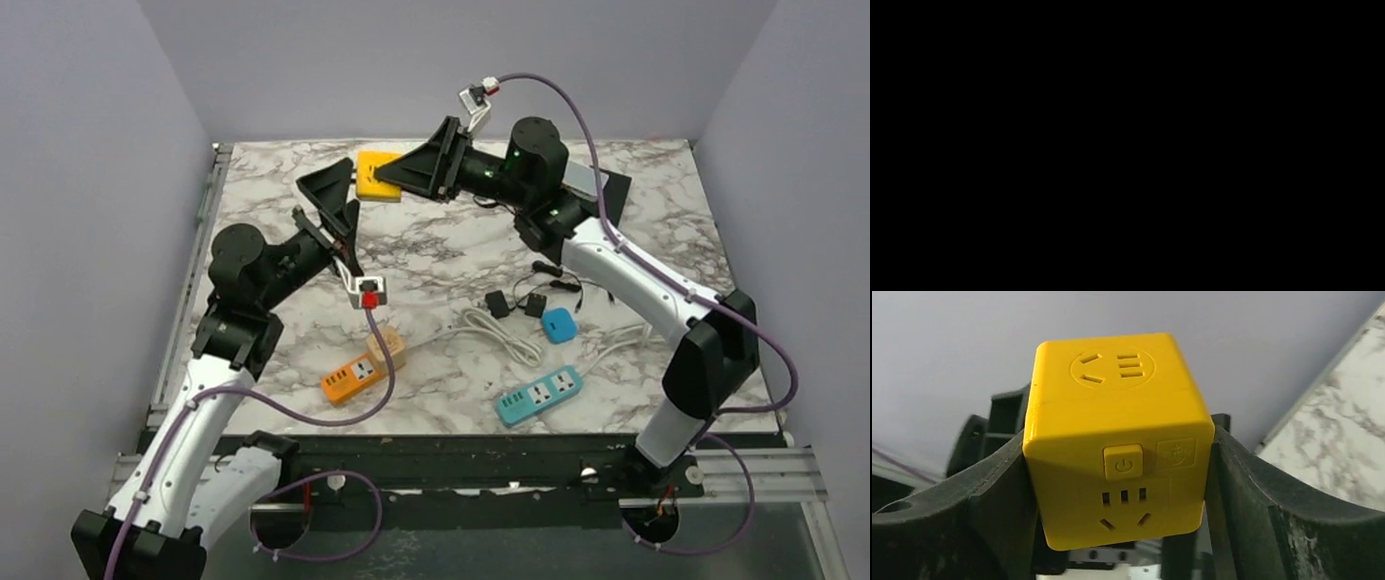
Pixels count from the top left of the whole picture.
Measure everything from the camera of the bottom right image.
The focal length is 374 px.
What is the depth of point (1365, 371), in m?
0.556
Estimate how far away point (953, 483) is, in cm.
8.8
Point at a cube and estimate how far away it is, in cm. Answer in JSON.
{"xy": [1115, 440], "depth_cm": 11.7}
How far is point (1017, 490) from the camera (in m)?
0.101
